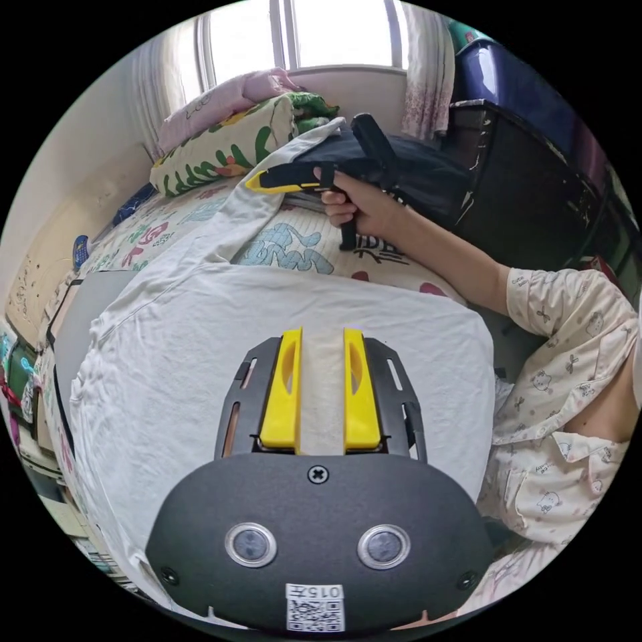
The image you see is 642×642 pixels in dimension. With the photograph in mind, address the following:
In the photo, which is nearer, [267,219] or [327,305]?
[327,305]

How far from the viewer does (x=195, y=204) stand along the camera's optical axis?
62.2 cm

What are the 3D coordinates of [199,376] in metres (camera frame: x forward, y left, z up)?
(0.226, 0.175, -0.069)

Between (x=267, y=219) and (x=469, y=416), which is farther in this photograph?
(x=267, y=219)

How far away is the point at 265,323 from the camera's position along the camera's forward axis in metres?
0.264

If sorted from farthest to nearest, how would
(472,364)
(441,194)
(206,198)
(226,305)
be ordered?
1. (206,198)
2. (441,194)
3. (226,305)
4. (472,364)

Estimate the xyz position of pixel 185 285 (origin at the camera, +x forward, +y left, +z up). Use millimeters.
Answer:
(305, 272, 81)

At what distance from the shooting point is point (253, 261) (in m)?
0.369

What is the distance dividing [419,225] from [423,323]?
184mm

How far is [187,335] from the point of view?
256 millimetres

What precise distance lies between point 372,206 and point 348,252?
0.109 metres

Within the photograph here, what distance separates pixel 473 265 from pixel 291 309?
13.69 inches

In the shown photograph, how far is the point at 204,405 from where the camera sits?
0.207 meters

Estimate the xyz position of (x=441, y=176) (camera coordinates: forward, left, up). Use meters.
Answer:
(0.336, -0.302, 0.390)

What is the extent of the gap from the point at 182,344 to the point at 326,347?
0.745ft

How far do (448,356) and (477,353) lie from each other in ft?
0.192

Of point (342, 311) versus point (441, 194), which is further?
point (441, 194)

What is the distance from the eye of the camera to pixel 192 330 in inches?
10.22

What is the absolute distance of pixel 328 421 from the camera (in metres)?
0.200

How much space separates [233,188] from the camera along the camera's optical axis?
0.652 metres

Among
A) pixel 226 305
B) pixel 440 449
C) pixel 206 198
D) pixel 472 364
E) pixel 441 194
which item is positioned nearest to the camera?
pixel 440 449

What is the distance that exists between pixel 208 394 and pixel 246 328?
0.106m

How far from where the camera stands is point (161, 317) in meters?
0.278
